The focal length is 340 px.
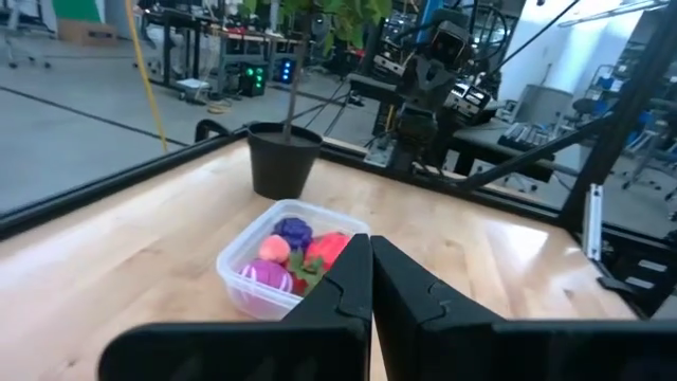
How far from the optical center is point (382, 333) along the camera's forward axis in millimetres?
88

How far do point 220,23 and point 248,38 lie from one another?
0.377 meters

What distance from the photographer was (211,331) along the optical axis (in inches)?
1.37

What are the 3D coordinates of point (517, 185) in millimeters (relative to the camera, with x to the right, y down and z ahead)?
(498, -22, 963)

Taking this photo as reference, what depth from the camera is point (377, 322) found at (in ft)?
0.301

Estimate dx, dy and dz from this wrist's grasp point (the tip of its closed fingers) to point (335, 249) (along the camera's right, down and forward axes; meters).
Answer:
(-0.016, 0.039, 0.251)

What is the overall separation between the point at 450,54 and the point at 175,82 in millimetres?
4606

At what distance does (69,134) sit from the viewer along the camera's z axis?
2684 mm

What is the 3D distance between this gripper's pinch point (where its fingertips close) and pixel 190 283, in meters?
0.295

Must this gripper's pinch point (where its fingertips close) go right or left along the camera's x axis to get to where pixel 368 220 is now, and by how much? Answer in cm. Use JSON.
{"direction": "right", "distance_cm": 3.4}

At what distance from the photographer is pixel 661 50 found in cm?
57.5

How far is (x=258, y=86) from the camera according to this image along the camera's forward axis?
4716mm

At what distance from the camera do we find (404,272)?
7.8 centimetres

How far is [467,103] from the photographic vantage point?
523mm

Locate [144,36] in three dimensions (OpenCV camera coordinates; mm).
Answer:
(-2488, -1984, 4281)

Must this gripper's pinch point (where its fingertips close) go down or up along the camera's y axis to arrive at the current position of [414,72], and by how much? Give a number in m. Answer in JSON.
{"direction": "up", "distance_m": 0.194}

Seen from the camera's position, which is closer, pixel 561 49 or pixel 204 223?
pixel 204 223

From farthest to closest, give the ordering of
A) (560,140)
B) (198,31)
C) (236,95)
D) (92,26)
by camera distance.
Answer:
(92,26), (236,95), (198,31), (560,140)

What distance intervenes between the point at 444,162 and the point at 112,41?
6.013 meters

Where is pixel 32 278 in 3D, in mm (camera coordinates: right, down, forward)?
(-280, 77, 307)

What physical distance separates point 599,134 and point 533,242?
0.252 metres

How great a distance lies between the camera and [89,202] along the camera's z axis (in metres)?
0.425

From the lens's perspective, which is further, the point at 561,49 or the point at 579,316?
the point at 561,49

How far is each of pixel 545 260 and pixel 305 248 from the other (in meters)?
0.420

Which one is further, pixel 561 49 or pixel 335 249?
pixel 561 49

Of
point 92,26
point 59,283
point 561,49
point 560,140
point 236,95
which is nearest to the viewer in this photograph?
point 59,283

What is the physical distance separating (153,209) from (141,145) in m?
2.776
